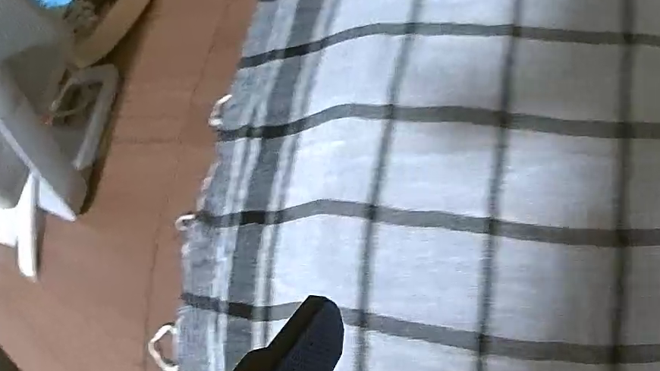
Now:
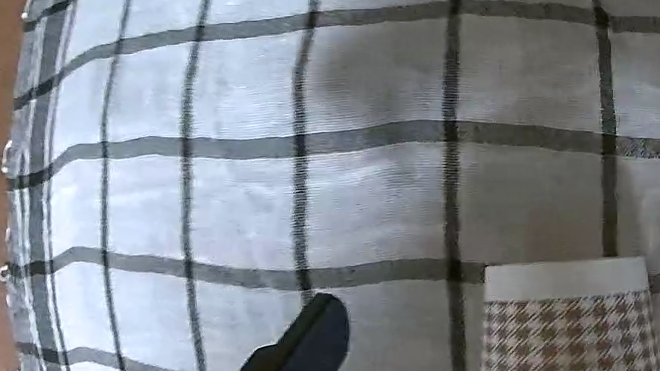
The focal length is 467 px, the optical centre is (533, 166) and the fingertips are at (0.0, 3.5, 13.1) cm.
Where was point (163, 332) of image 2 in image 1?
[439, 288]
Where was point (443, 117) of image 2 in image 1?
out of view
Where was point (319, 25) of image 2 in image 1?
[637, 43]
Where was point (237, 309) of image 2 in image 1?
[547, 265]
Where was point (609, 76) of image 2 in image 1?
out of view
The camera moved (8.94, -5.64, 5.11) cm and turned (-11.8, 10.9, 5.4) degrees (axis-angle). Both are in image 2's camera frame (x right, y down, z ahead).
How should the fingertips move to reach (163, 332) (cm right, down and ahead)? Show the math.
Same point in image 1: (439, 288)
Lens distortion: too large to triangulate
Depth by eye: about 15.1 cm
Right of the camera: about -16.7 cm
Down from the camera: about 7.5 cm
From the fingertips = (right, down, depth) - fingertips = (-16.7, 7.5, 15.1) - (0.0, 3.5, 13.1) = (-16.7, 4.0, 2.0) cm
Would closing now pinch that exact spot? no
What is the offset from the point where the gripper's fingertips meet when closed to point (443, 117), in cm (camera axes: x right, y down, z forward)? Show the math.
Same point in image 1: out of view, so can't triangulate
Depth by eye: about 17.1 cm
Right of the camera = (x - centre x) * depth / focal length = (443 - 533) * 17.1 / 467 = -3.3 cm
Down from the camera = (y - centre y) * depth / focal length = (117 - 166) * 17.1 / 467 = -1.8 cm
From the fingertips = (right, down, depth) - fingertips = (-3.3, -1.8, 17.1) - (0.0, 3.5, 13.1) = (-3.3, -5.3, 4.0) cm
Would closing now pinch that exact spot? no
